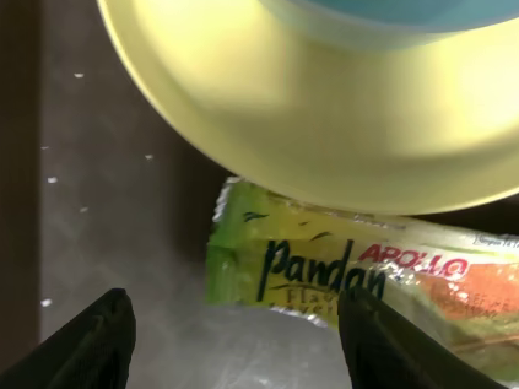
A crop window starts centred on the image; to move it farther from the wrapper located at (x=414, y=285), should it slide left or right?

left

If someone said the camera shows the wrapper located at (x=414, y=285) on the gripper's right, would you disagree or agree?

agree

